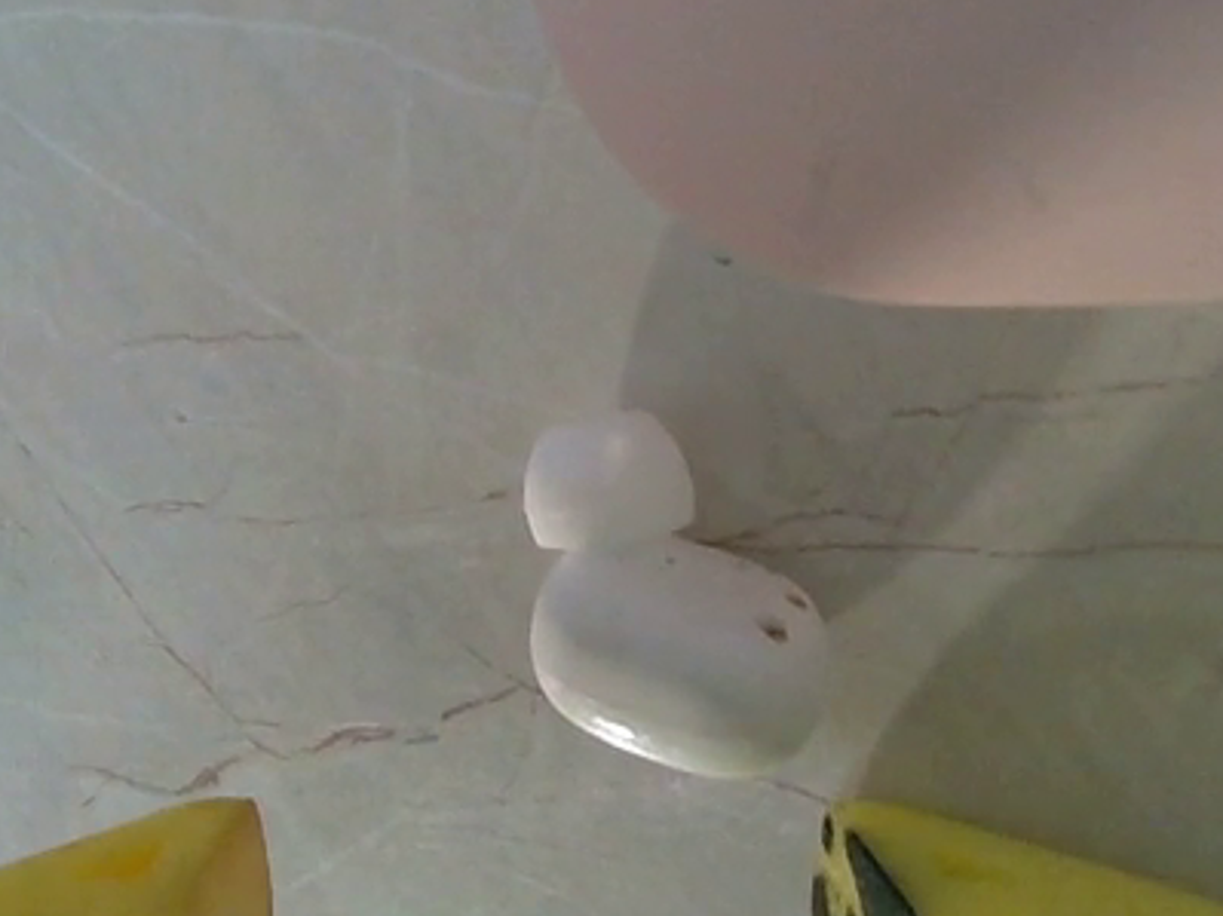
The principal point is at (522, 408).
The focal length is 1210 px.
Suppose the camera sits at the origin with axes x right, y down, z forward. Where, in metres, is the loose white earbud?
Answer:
0.010, 0.016, 0.080
